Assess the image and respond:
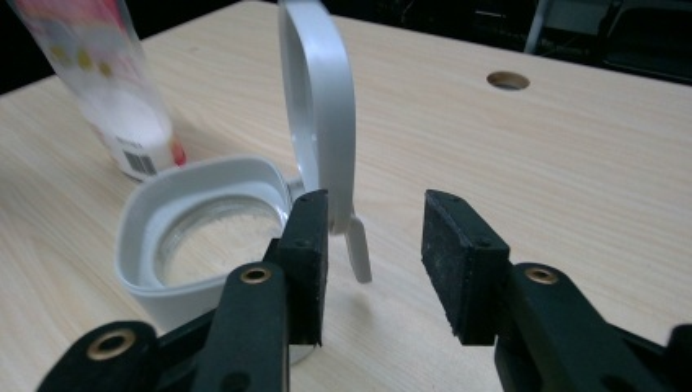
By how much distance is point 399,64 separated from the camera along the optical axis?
0.474 meters

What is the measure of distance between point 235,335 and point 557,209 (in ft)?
0.970

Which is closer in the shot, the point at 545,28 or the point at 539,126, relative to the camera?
the point at 539,126

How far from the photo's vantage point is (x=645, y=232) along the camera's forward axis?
26.2 centimetres

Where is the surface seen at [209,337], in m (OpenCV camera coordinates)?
(-0.021, 0.022, 0.054)

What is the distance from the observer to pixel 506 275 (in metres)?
0.072

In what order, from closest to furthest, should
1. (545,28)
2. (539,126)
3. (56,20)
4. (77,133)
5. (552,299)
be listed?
(552,299)
(56,20)
(539,126)
(77,133)
(545,28)

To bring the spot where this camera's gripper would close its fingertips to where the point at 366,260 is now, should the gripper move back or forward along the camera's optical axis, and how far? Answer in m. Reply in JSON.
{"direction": "forward", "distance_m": 0.094}

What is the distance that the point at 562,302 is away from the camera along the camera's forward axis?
6.0 centimetres

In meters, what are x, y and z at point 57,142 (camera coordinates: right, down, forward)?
(-0.317, -0.058, 0.388)

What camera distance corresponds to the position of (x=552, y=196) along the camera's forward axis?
0.293 m

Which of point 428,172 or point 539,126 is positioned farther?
point 539,126

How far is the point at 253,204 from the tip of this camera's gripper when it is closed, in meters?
0.101

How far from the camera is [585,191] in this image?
29.4 cm

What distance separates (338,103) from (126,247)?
114 millimetres

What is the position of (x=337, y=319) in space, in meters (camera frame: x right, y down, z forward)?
(-0.005, 0.080, 0.229)

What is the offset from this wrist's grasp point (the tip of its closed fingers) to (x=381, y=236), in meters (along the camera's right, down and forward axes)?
(0.019, 0.025, 0.162)

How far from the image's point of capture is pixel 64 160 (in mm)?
365

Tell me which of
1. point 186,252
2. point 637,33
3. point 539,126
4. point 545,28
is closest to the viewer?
point 186,252

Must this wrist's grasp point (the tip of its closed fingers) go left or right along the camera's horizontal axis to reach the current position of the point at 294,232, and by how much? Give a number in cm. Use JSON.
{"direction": "left", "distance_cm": 2.0}

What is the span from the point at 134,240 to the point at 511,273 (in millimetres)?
158

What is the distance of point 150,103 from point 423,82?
12.08 inches

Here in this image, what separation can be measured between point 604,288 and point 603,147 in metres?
0.162

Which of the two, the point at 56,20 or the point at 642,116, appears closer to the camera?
the point at 56,20

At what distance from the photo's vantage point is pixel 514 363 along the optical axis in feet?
0.222

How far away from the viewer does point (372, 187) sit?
312 millimetres

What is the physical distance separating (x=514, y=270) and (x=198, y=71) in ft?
1.709
